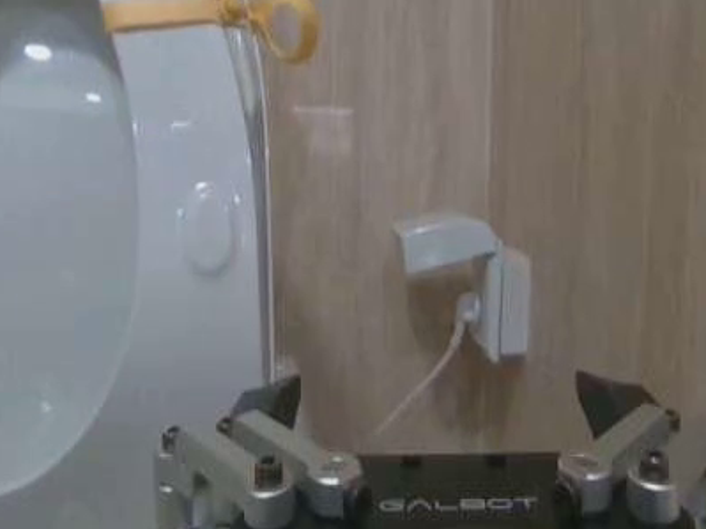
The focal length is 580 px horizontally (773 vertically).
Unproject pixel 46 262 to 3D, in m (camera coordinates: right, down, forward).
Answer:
(-0.235, -0.002, 0.469)

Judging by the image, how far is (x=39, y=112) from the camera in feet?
1.556

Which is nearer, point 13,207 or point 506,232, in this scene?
point 13,207

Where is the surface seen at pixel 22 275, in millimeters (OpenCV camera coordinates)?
(-252, 5, 467)

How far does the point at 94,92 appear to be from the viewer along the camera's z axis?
1.565 feet

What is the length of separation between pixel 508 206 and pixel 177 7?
49.1 cm

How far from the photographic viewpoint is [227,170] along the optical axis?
1.316 feet

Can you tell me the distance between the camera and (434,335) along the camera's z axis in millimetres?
775

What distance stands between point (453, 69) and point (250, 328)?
497mm

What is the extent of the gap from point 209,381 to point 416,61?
0.502m

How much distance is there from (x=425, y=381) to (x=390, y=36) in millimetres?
355

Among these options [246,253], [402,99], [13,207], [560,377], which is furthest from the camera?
[402,99]

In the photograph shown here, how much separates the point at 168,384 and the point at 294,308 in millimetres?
383

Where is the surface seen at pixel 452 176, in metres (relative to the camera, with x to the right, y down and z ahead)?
(0.139, -0.093, 0.779)

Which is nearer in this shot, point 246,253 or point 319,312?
point 246,253

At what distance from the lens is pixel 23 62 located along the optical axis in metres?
0.475

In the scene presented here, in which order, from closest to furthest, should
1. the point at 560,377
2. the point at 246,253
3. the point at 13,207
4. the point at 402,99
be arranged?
the point at 246,253 → the point at 13,207 → the point at 560,377 → the point at 402,99

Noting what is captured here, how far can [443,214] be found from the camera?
0.720 metres

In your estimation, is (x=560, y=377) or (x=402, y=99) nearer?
(x=560, y=377)

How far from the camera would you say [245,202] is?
1.305ft

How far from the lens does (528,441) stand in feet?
2.382

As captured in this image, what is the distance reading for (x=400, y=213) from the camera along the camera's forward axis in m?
0.777

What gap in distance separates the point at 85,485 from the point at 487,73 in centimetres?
61.5
